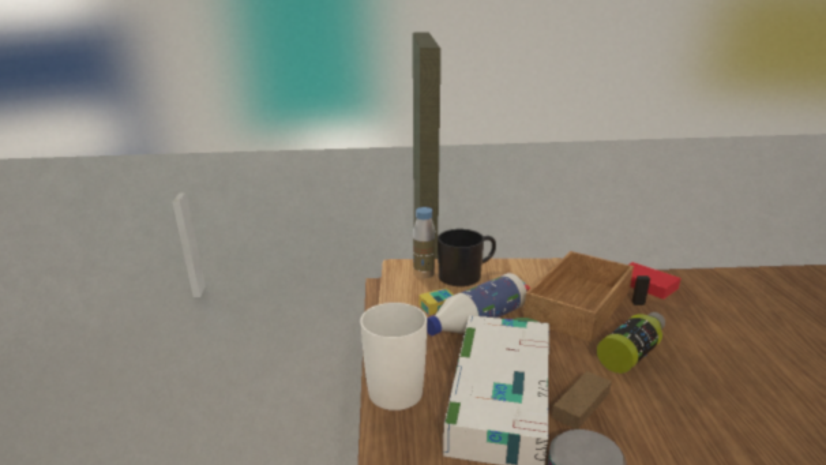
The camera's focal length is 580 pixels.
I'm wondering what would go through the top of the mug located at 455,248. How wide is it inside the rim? 8 cm.
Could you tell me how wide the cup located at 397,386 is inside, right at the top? 8 cm.
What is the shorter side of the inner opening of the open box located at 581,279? 11 cm.
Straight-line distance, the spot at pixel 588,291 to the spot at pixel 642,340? 23 cm.
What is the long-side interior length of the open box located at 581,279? 19 cm.
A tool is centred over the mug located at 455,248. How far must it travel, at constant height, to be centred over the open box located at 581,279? 23 cm.
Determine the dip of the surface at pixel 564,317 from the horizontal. 90 deg.
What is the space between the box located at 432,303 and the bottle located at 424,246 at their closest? 9 cm.
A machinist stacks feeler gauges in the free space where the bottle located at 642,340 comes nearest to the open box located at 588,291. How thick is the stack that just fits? 3 cm.
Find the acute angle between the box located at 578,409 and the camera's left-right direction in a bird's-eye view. 50 deg.
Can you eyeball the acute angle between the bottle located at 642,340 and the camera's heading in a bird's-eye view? 45 deg.
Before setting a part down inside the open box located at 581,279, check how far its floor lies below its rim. 5 cm.
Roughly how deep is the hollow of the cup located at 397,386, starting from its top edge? 12 cm.
